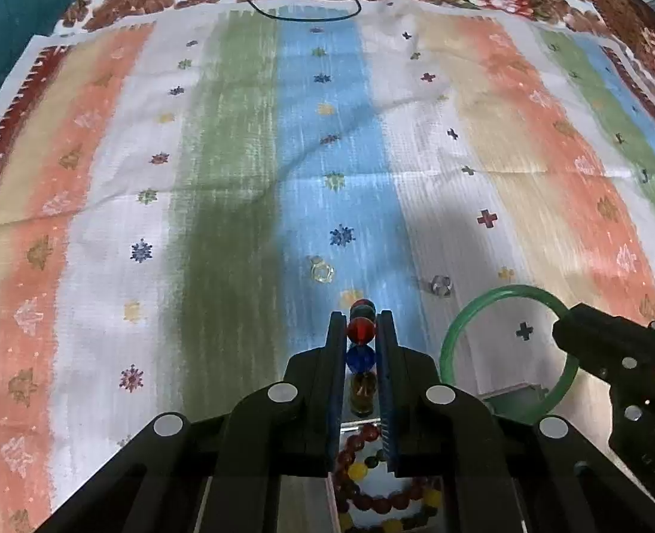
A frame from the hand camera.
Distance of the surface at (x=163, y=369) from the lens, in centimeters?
Approximately 26.1 centimeters.
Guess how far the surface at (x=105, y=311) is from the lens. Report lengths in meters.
0.279 meters from the camera.
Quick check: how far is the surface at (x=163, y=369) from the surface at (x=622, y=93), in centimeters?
~85.1 centimeters
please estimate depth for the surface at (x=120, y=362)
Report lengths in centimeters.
It's about 26.1 centimeters away.
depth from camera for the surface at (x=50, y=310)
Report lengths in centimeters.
Approximately 27.4 centimeters.
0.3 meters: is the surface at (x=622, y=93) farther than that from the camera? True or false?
True
